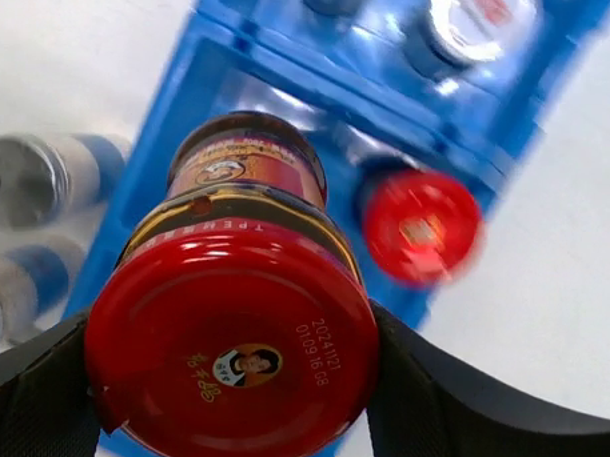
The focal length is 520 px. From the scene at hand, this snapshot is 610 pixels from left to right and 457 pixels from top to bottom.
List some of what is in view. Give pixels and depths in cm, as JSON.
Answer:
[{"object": "red cap", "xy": [234, 349], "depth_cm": 10.9}]

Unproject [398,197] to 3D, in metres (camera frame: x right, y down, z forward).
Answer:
(0.052, -0.017, 0.302)

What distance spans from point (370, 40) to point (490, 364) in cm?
29.1

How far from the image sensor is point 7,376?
0.084 metres

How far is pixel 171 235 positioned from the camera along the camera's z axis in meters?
0.106

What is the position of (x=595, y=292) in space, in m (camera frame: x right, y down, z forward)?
(0.240, 0.054, 0.449)

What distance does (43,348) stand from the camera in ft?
0.325

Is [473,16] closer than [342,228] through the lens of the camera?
Yes

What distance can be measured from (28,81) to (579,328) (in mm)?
513

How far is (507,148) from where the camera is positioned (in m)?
0.379

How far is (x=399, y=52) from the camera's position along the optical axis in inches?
16.51

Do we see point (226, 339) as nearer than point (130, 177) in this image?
Yes

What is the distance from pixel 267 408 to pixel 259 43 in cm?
25.3

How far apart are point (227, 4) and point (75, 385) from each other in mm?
290

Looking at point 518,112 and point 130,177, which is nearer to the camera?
point 130,177

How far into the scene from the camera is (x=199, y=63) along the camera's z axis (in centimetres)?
33.9

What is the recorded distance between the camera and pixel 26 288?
1.165 feet

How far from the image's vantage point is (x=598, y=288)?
17.66 inches
